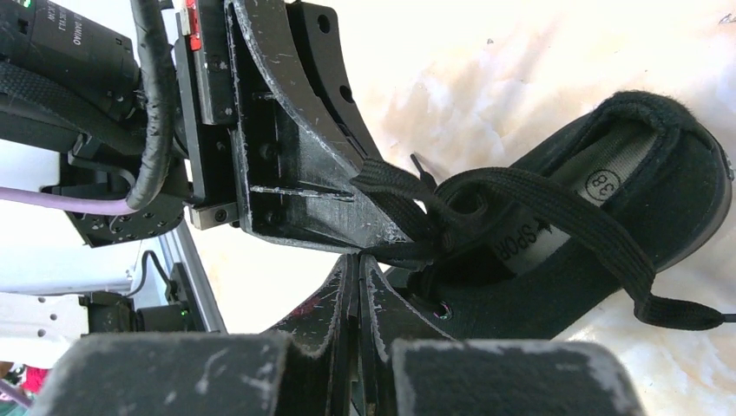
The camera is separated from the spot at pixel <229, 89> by 15.4 cm.
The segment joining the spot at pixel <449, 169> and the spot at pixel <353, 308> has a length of 14.8 cm.
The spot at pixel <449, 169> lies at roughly 22.8 cm from the camera.
